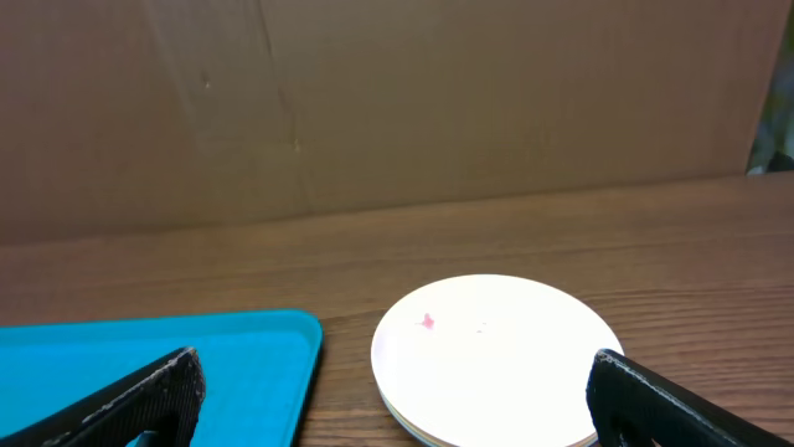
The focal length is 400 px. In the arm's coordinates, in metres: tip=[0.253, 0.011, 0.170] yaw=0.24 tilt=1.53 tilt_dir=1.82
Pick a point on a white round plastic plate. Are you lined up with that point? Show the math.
White round plastic plate: at (489, 340)
Going straight down, the gripper lands: below the image
Gap right in the image ≈ 0.056 m
Gap up in the image ≈ 0.182 m
Image right, in the arm's axes = (cos(yaw), sin(yaw)) = (cos(0.24), sin(0.24)) = (0.971, 0.238)
Image up, in the arm's axes = (-sin(yaw), cos(yaw)) = (-0.238, 0.971)
Move = gap right × image right + gap up × image up = 0.056 × (0.971, 0.238) + 0.182 × (-0.238, 0.971) = (0.011, 0.190) m
Goal = tip + move = (0.253, 0.011) + (0.011, 0.190) = (0.264, 0.201) m
Length of the move = √(0.011² + 0.190²) = 0.190 m
Lined up (within 0.02 m)? 0.190 ≥ 0.02, so no
